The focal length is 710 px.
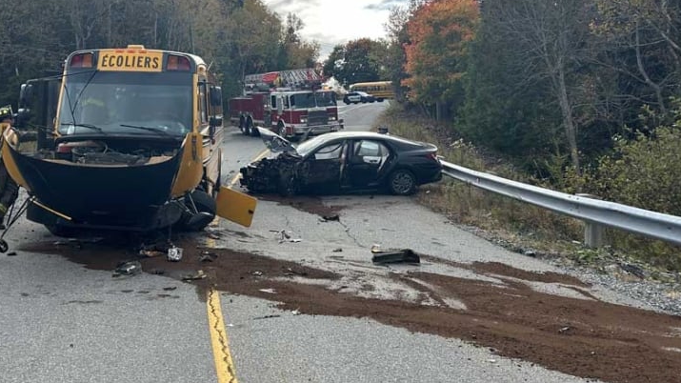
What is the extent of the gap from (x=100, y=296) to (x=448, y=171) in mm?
10533

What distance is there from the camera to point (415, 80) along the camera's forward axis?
35.6 m

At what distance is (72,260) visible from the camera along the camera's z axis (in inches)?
325

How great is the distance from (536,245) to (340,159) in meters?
5.70

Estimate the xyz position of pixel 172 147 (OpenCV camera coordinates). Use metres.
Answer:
(-2.16, -0.57, 9.11)

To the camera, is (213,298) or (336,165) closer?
(213,298)

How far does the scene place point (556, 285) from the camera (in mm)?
7614

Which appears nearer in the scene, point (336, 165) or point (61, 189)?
point (61, 189)

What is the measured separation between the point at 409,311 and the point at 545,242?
175 inches

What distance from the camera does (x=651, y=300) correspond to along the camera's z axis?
7025mm

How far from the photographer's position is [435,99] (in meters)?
36.6

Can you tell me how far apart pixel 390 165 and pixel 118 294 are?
8.82m

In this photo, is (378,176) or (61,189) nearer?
(61,189)

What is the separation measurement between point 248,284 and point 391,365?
8.67 ft

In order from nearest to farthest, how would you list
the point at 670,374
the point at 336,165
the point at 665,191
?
1. the point at 670,374
2. the point at 665,191
3. the point at 336,165

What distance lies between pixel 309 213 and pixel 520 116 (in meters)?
17.0

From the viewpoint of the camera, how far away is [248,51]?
60844 millimetres

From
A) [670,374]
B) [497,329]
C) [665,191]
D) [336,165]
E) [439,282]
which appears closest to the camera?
[670,374]

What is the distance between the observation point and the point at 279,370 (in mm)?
4889

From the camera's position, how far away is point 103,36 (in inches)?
1405

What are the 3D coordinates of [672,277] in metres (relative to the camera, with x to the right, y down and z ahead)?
(3.81, 0.99, 8.18)

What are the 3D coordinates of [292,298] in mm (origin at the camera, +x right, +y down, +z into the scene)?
(-455, 1023, 6767)

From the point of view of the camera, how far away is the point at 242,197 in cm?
990
